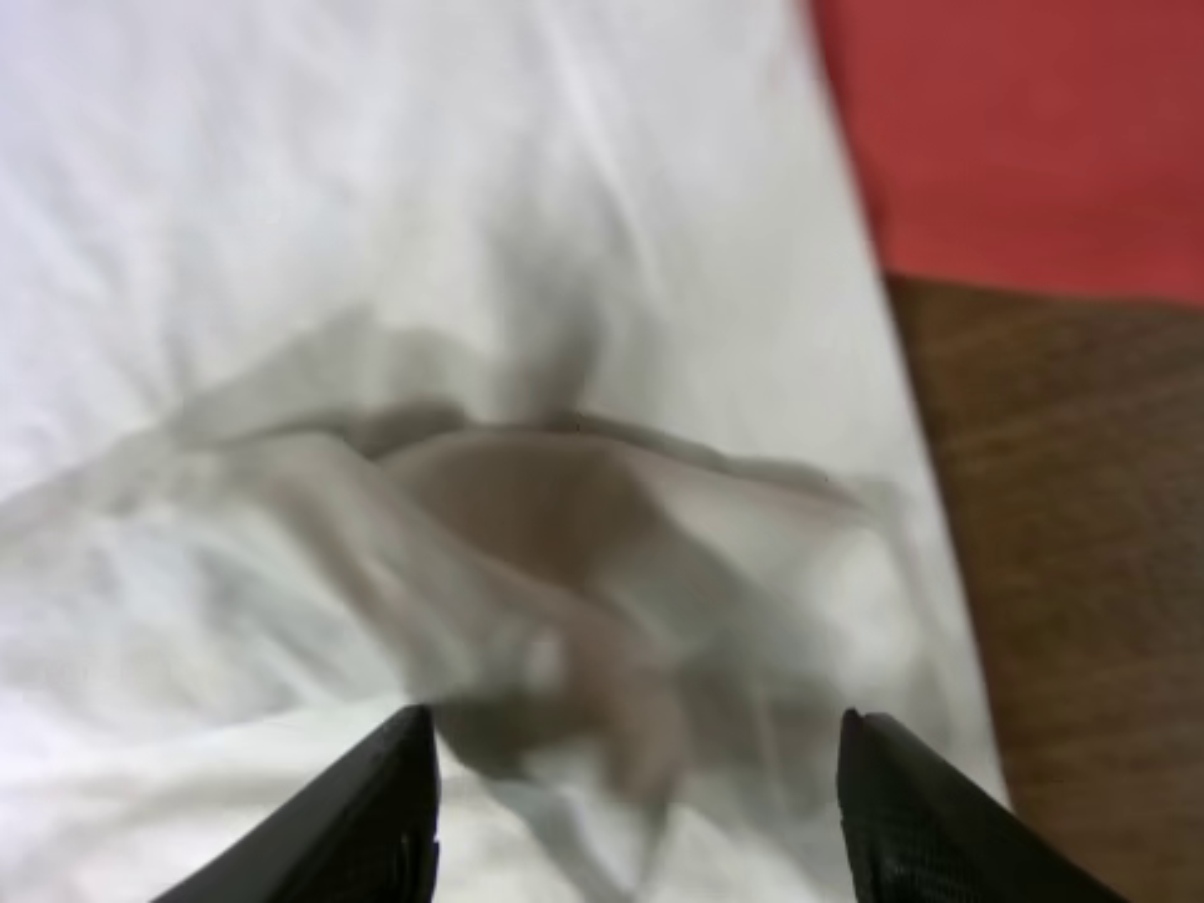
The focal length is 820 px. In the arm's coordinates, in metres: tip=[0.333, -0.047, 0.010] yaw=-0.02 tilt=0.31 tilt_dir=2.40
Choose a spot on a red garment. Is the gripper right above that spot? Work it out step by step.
Red garment: at (1197, 151)
Going straight down, the gripper lands at: (693, 659)
Offset right in the image ≈ 0.055 m
Offset up in the image ≈ 0.067 m
Image right, in the arm's axes = (cos(yaw), sin(yaw)) = (cos(-0.02), sin(-0.02)) = (1.000, -0.020)
Image up, in the arm's axes = (-sin(yaw), cos(yaw)) = (0.020, 1.000)
Move = offset right * image right + offset up * image up = 0.055 * (1.000, -0.020) + 0.067 * (0.020, 1.000) = (0.056, 0.066) m
New position = tip + move = (0.333, -0.047) + (0.056, 0.066) = (0.389, 0.019) m
Length of the move = sqrt(0.056^2 + 0.066^2) = 0.087 m
Lined up (within 0.02 m)? 0.087 >= 0.02, so no
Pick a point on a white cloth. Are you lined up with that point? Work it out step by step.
White cloth: at (277, 234)
Going straight down, the gripper lands at: (693, 659)
Offset right in the image ≈ -0.064 m
Offset up in the image ≈ 0.060 m
Image right, in the arm's axes = (cos(yaw), sin(yaw)) = (cos(-0.02), sin(-0.02)) = (1.000, -0.020)
Image up, in the arm's axes = (-sin(yaw), cos(yaw)) = (0.020, 1.000)
Move = offset right * image right + offset up * image up = -0.064 * (1.000, -0.020) + 0.060 * (0.020, 1.000) = (-0.063, 0.061) m
New position = tip + move = (0.333, -0.047) + (-0.063, 0.061) = (0.270, 0.014) m
Length of the move = sqrt((-0.063)^2 + 0.061^2) = 0.088 m
Lined up (within 0.02 m)? 0.088 >= 0.02, so no
